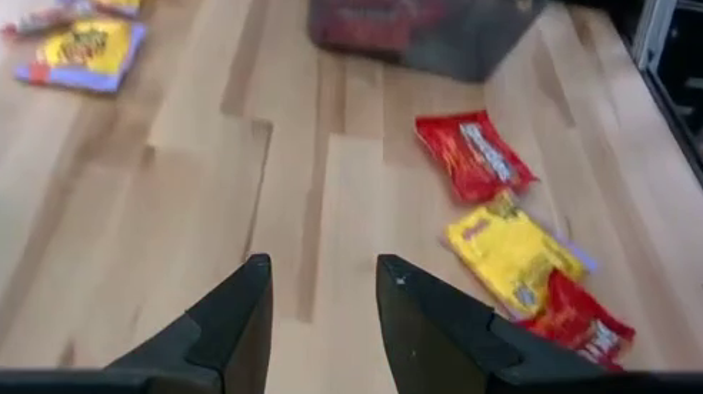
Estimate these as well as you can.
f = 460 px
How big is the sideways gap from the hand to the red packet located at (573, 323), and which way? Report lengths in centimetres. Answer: 15.7 centimetres right
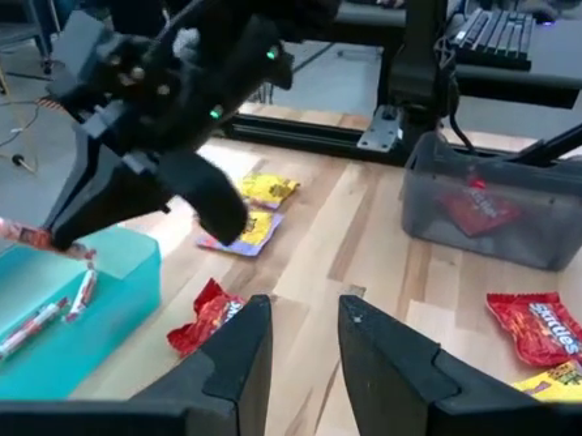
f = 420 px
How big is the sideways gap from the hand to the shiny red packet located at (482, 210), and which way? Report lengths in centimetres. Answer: 21.5 centimetres right
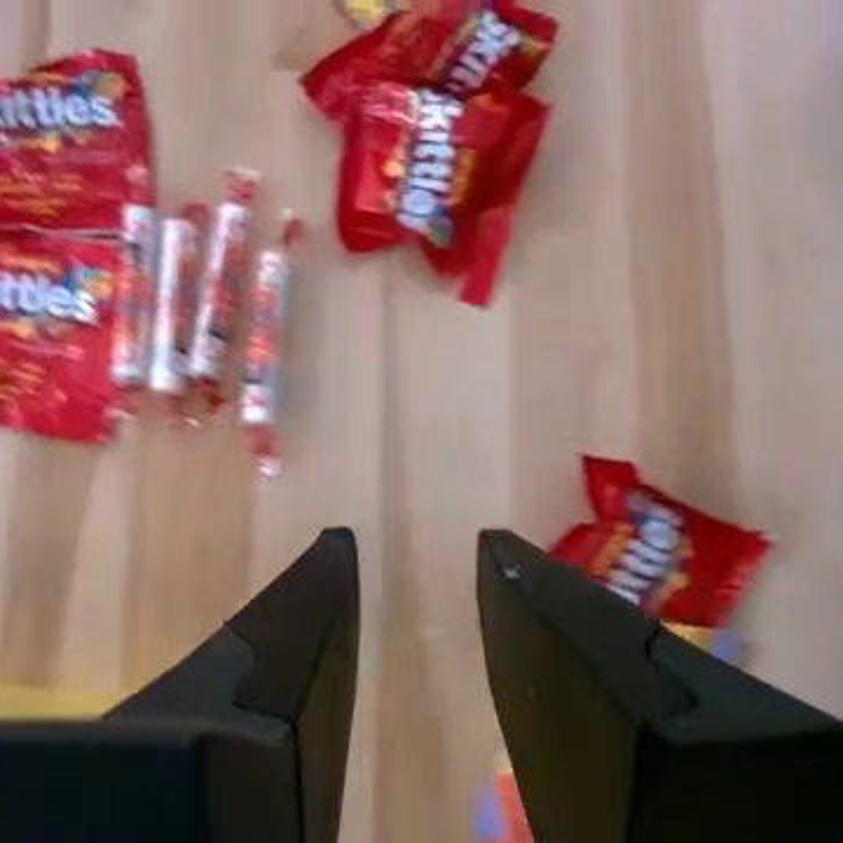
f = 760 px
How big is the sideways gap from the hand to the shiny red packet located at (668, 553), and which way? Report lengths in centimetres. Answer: 9.3 centimetres right
